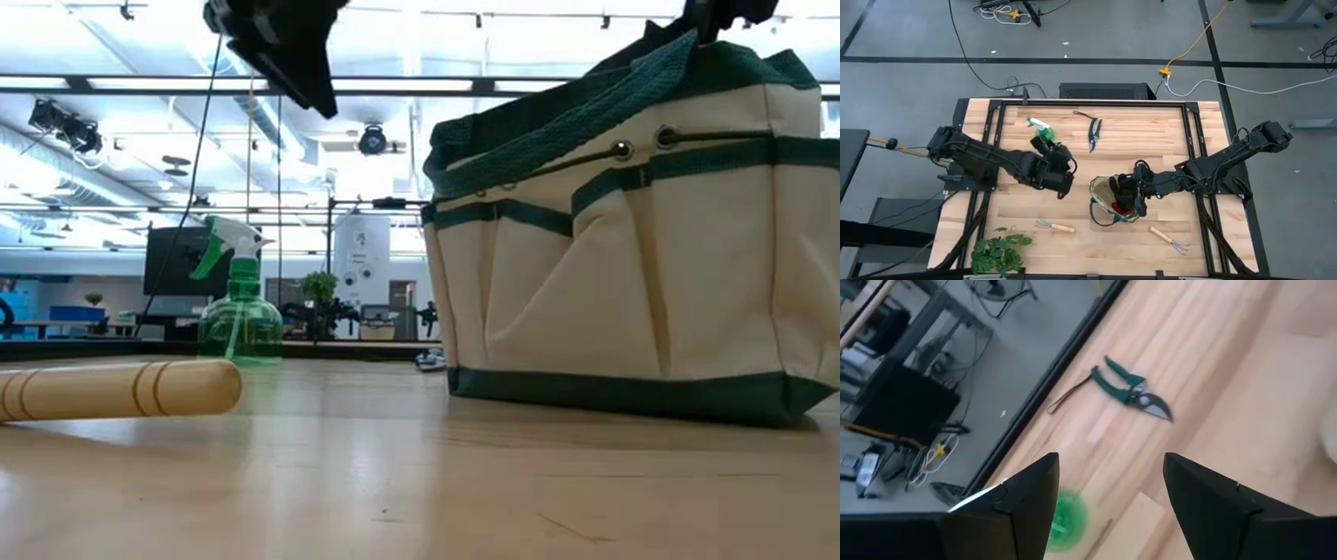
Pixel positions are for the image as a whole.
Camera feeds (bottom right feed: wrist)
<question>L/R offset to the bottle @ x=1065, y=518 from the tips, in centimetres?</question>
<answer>Left 4.6 cm</answer>
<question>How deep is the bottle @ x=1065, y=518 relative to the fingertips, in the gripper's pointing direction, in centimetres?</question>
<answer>About 18.7 cm</answer>
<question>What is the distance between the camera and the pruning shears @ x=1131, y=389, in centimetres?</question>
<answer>About 38.1 cm</answer>
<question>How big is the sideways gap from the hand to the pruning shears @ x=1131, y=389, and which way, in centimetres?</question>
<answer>Right 5.1 cm</answer>
